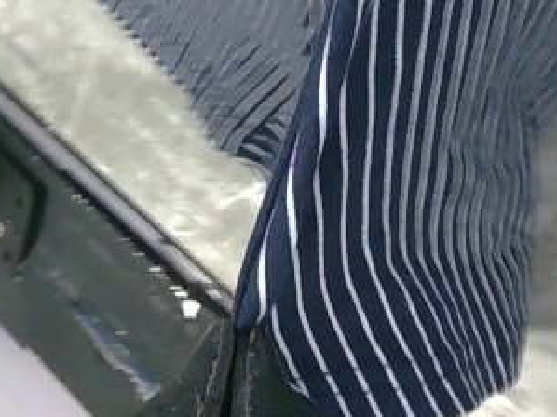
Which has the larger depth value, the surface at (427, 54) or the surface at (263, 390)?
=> Looking at the surface at (427, 54) and the surface at (263, 390), the one further back is the surface at (427, 54).
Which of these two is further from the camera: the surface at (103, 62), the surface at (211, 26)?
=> Of the surface at (103, 62) and the surface at (211, 26), the more distant from the viewpoint is the surface at (103, 62).
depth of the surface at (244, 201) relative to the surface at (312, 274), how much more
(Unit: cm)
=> Taking the surface at (312, 274) as the reference, the surface at (244, 201) is farther away by 17.7 cm.
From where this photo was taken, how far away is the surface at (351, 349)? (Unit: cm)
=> Relative to the camera, the surface at (351, 349) sits at a depth of 15.6 cm.
